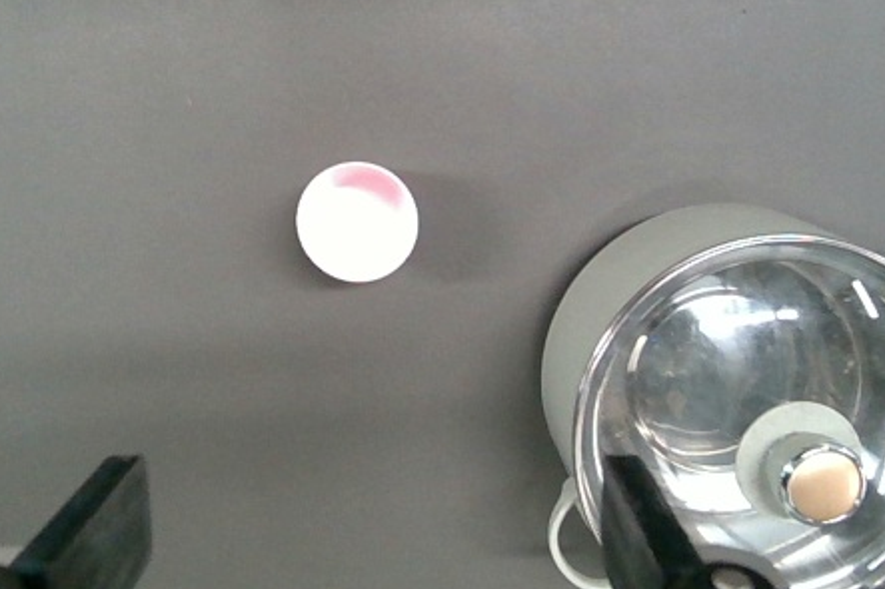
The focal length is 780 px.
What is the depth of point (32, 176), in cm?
57.4
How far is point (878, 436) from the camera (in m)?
0.506
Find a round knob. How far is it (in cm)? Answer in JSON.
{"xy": [826, 486], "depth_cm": 39.5}
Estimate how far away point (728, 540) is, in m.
0.513
